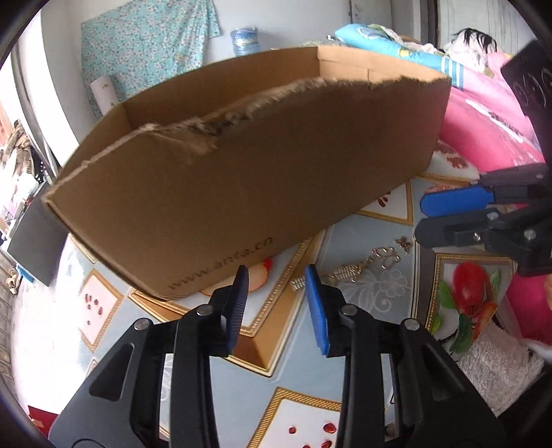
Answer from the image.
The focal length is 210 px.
Prompt: How far do you reckon the point at (x=123, y=175) is from the point at (x=409, y=320)? Report lengths in mm. Roughly is fine. Use a full sentence.
Response: The estimated distance from the point at (x=409, y=320) to the point at (x=123, y=175) is 122 millimetres.

Prompt: Determine the distance from the point at (x=443, y=324) to the point at (x=371, y=193). Report lengths in mm. Roughly is fine. Use a full sentence.
Response: The distance separating the point at (x=443, y=324) and the point at (x=371, y=193) is roughly 117 millimetres.

Prompt: Tell me how far into the scene the point at (x=443, y=324) sits, measured from the camera. Report lengths in mm. Roughly is fine. Use a full sentence.
Response: The picture puts the point at (x=443, y=324) at a depth of 95 millimetres.

Prompt: Camera distance of the point at (x=256, y=120)? Report lengths in mm. Roughly is fine. Use a full sentence.
Response: The point at (x=256, y=120) lies at roughly 73 millimetres from the camera.

